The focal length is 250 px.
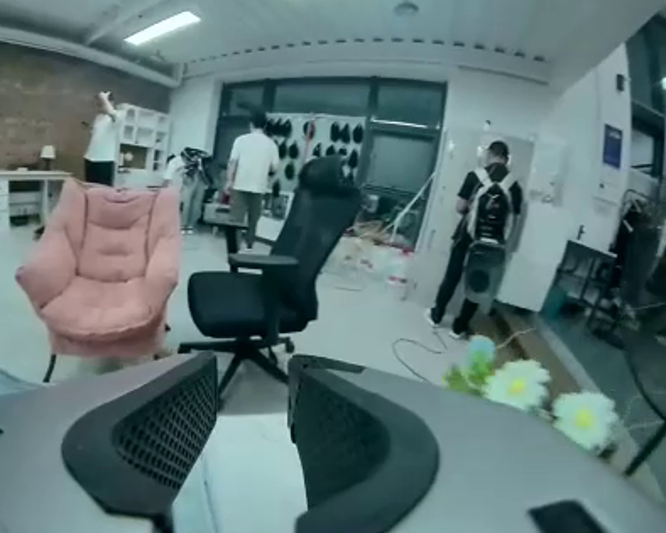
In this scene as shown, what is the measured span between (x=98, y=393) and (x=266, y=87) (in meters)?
4.40

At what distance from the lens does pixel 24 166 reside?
1.48 m

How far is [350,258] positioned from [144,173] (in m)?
3.53

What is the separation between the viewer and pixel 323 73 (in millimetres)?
2980

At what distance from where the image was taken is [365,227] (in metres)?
3.22

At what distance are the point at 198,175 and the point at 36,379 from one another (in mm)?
2795

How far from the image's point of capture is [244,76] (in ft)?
10.37

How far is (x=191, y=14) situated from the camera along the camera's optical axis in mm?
1425

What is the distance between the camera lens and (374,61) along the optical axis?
2602 millimetres

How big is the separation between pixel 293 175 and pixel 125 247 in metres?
2.92

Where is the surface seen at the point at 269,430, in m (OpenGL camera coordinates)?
(-0.057, -0.174, -0.245)

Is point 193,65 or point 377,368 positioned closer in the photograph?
point 377,368

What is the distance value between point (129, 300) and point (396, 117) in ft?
11.42

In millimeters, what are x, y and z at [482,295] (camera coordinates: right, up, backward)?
(1137, -231, -1941)

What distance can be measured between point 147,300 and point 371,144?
10.564ft

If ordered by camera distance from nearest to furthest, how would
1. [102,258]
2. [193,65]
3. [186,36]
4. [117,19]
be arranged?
[102,258] < [117,19] < [186,36] < [193,65]

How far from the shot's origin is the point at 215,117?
11.461 ft

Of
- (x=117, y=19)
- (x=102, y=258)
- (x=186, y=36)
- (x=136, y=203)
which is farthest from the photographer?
(x=186, y=36)

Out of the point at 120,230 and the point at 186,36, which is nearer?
the point at 120,230

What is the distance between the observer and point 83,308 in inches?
26.01

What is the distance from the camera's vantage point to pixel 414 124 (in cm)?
302.9

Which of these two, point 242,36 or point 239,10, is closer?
point 239,10

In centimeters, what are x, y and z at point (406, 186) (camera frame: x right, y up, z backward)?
(95.8, 97.3, -321.8)
